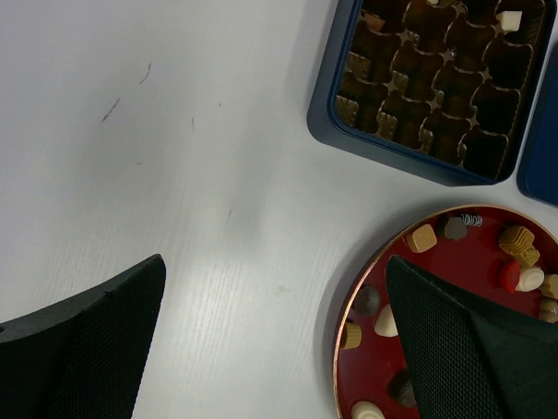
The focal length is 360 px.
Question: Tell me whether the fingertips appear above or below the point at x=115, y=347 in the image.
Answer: above

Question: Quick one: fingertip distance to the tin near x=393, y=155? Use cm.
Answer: 20.0 cm

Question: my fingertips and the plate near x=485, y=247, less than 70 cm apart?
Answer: yes

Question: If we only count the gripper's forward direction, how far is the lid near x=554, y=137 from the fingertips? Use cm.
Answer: 24.5 cm

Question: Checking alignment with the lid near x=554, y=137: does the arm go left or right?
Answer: right

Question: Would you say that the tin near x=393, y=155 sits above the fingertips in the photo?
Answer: yes

